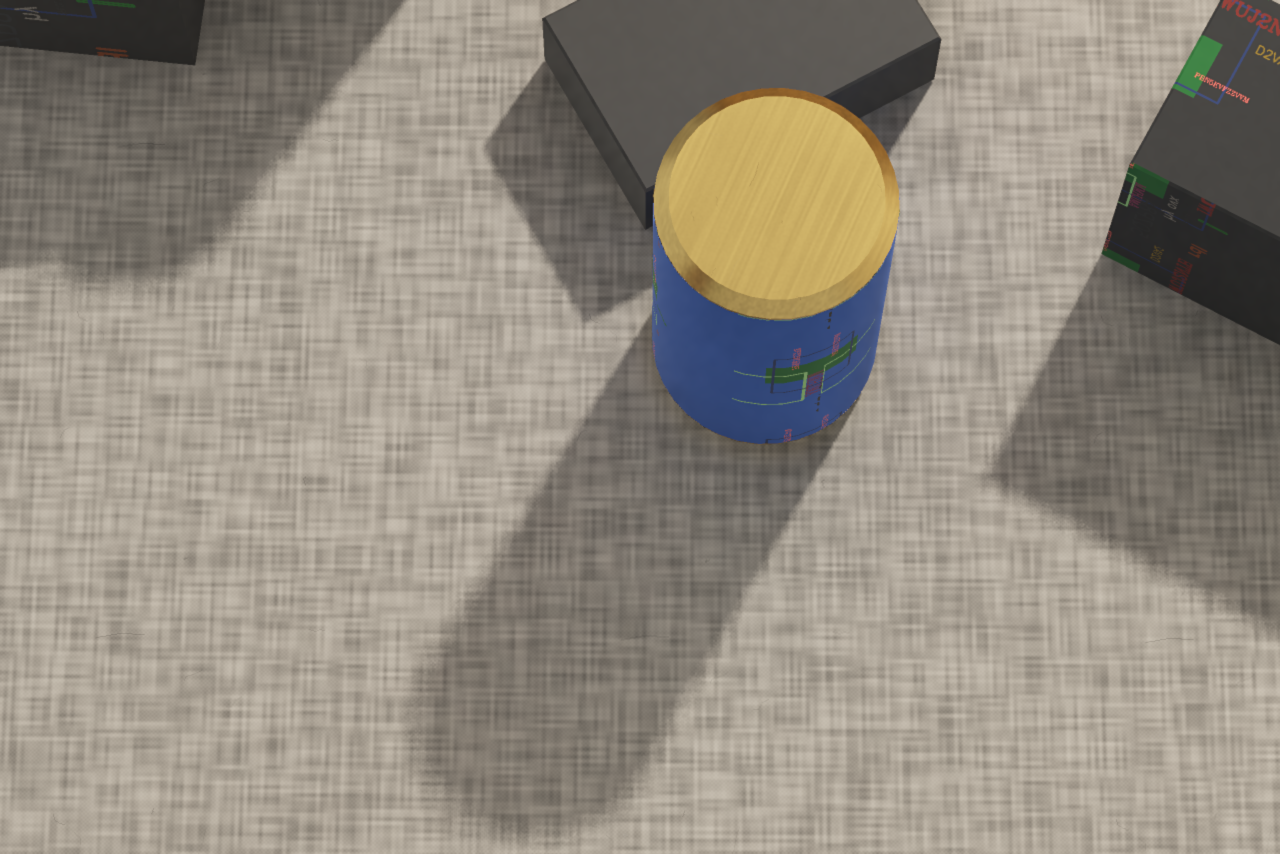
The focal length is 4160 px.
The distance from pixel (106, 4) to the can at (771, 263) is 0.23 metres.
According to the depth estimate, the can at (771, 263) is 1.11 metres from the camera.
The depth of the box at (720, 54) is 1.22 metres.
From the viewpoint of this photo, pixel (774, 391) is 1.17 metres away.
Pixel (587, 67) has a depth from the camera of 1.22 metres.
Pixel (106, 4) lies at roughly 1.21 metres from the camera.
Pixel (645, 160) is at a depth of 1.21 metres.
